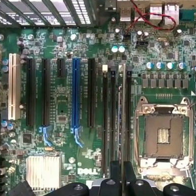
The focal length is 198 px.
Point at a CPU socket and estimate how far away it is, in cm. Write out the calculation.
Position in the image: (164, 133)
Opposite edges: (162, 171), (164, 104)
Size in the image = sqrt((164 - 162)**2 + (171 - 104)**2) = 67 px
Real size ~ 8.7 cm
Depth = focal length * real size / size in the image = 198 * 8.7 / 67 = 25.7 cm
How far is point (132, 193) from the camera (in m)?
0.093
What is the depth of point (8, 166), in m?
0.269
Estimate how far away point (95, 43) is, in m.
0.265
